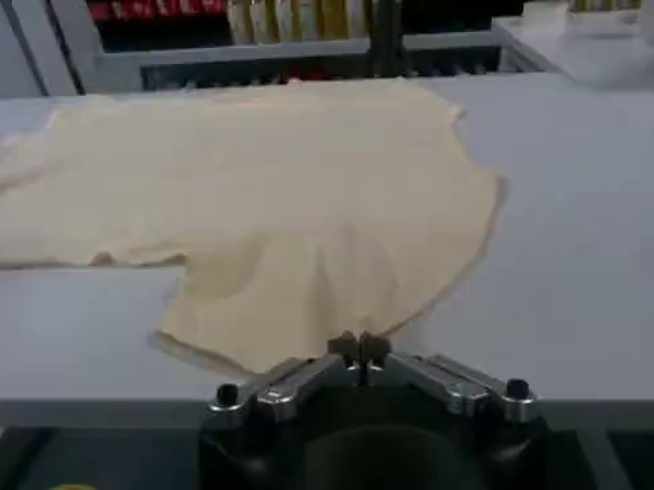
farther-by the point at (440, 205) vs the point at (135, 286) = 5.4 cm
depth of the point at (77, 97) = 74.1 cm
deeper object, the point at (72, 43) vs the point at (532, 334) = The point at (72, 43)
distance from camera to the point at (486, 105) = 56.2 cm
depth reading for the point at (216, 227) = 36.7 cm
